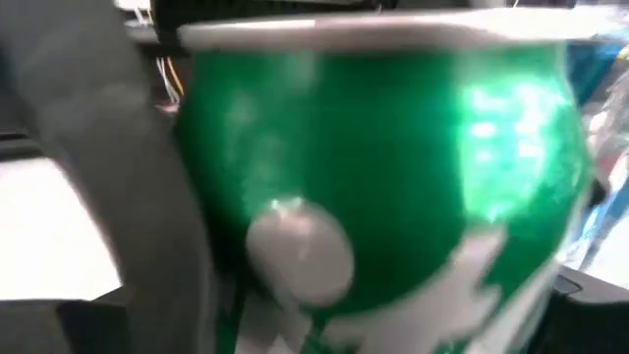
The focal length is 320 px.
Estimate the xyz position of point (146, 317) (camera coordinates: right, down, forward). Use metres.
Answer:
(-0.027, 0.022, 0.050)

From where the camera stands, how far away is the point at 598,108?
0.477ft

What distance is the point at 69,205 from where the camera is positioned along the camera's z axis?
306 mm

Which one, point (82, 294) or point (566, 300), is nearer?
point (566, 300)

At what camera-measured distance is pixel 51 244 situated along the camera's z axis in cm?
25.5

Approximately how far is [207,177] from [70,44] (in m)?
0.029

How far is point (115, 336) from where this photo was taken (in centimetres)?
4.3

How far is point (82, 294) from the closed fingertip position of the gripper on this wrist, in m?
0.204

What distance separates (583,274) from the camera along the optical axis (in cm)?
6.6

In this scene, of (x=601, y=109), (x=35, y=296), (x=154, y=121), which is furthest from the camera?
(x=35, y=296)

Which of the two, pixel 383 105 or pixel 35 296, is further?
pixel 35 296

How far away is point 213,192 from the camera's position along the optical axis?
0.202ft

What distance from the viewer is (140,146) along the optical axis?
49mm

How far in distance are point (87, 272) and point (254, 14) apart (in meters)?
0.230

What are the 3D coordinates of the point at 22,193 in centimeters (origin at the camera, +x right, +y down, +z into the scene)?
(-30.8, 1.6, 32.9)

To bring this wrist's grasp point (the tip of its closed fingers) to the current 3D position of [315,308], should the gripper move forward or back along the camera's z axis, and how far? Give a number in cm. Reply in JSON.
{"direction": "back", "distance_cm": 5.0}

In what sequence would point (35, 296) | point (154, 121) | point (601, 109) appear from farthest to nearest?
point (35, 296), point (601, 109), point (154, 121)

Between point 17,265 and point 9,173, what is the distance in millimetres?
204

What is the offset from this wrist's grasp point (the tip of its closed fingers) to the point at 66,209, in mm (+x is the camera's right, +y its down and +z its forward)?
(-248, 12, 189)

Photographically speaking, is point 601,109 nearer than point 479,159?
No

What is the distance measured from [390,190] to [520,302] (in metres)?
0.036

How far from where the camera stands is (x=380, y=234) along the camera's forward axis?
55 mm

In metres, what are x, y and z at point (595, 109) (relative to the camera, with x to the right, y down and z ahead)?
(0.128, -0.032, 0.146)

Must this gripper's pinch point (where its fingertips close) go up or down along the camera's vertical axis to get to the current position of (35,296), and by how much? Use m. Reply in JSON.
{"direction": "down", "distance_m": 0.060}

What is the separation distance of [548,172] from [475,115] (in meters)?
0.018

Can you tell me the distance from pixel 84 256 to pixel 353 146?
0.888 ft

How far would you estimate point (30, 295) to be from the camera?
21.0 cm
